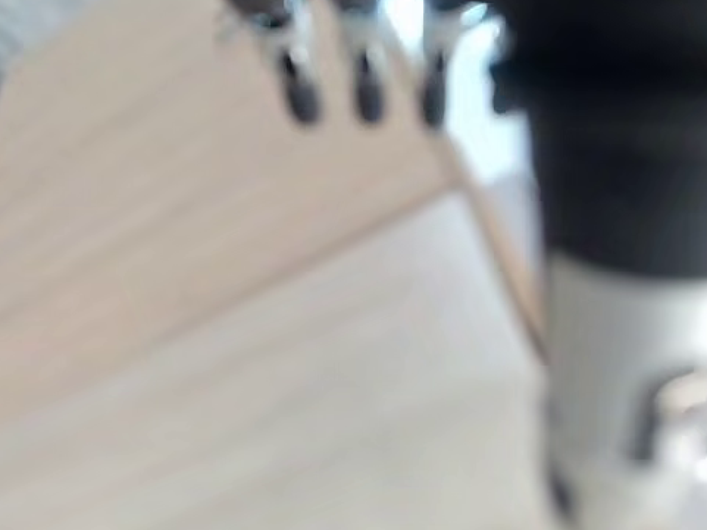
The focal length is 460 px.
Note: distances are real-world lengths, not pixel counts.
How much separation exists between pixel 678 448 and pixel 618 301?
0.228ft

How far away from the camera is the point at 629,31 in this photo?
0.081m

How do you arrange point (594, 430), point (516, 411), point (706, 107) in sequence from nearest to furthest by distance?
point (706, 107) < point (594, 430) < point (516, 411)

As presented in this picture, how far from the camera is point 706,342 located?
4.50 inches

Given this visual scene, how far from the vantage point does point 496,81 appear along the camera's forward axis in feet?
0.348

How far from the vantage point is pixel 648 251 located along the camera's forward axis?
0.336 feet

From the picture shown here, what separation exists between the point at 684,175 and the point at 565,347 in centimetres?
6.4

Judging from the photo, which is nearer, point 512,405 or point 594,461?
point 594,461

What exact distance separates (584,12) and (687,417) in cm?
12.0

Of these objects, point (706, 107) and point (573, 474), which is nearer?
point (706, 107)

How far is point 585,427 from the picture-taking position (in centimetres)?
14.8

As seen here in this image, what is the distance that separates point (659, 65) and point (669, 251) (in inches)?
1.69

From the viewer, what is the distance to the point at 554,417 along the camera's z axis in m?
0.159

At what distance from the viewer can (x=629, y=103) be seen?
86mm

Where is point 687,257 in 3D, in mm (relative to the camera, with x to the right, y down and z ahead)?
(78, -2, 100)

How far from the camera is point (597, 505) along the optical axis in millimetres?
169

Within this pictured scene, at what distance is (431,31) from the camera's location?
16.7cm

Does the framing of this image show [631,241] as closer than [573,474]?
Yes

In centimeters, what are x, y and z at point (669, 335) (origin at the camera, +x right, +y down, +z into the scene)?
(8.4, 1.9, 11.3)

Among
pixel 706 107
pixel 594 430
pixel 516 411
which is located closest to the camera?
pixel 706 107

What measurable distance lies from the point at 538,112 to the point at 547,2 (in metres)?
0.021

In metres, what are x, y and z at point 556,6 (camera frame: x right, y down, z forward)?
(0.039, -0.050, 0.087)

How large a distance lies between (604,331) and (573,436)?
0.055m
